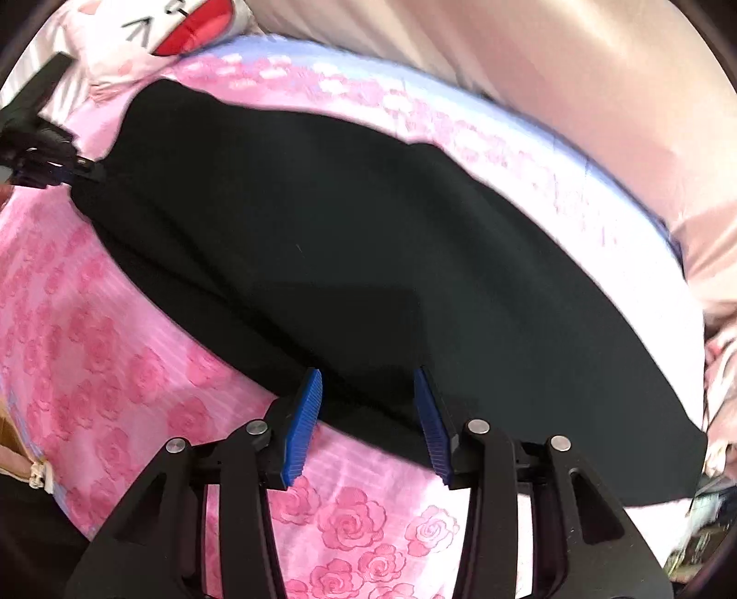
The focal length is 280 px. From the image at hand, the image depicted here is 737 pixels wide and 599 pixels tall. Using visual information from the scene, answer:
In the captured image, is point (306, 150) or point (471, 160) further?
point (471, 160)

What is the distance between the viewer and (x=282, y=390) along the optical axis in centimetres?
13.1

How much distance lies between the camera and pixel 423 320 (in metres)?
0.157

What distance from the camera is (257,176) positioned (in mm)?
168

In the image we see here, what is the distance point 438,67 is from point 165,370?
54.0 centimetres

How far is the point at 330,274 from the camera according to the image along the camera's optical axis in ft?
0.513

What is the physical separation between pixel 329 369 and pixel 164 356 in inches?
3.71

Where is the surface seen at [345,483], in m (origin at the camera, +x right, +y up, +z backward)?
(-0.011, -0.091, -0.119)

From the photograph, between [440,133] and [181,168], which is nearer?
[181,168]

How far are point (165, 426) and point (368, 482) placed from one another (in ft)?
0.360

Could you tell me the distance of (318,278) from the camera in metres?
0.155

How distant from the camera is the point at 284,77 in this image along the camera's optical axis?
27.3 centimetres

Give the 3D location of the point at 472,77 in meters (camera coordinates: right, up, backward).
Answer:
(0.173, 0.366, -0.335)

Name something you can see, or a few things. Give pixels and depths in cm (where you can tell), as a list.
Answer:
- pants (346, 240): 16.6 cm
- pillow (152, 32)

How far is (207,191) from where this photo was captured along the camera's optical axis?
15.8 cm

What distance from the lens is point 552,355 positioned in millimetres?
167

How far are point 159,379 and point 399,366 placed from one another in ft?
0.435

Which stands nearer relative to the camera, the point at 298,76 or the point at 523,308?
the point at 523,308
